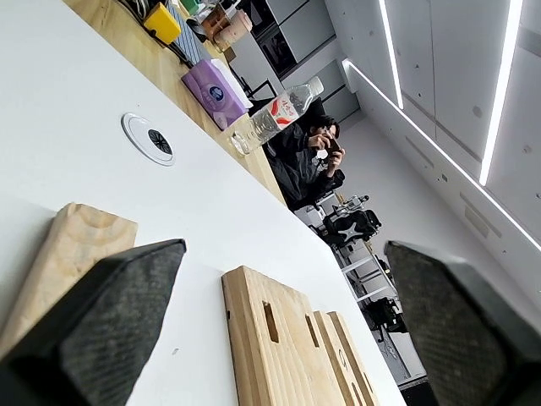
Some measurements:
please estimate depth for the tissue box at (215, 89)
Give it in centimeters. 53.0
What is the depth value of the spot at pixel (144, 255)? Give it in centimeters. 6.8
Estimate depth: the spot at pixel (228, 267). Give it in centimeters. 27.7
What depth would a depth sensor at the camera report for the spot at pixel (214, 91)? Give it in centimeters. 53.2
